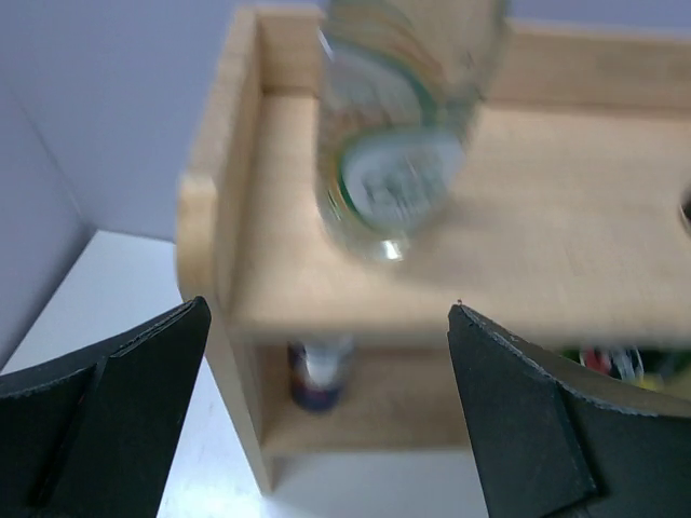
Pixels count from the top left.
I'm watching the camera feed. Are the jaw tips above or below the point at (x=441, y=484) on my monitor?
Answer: Above
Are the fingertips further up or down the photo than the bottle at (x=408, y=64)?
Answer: Down
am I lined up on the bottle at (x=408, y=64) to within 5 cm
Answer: No
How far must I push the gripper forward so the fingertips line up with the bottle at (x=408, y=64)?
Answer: Approx. 5.7 cm
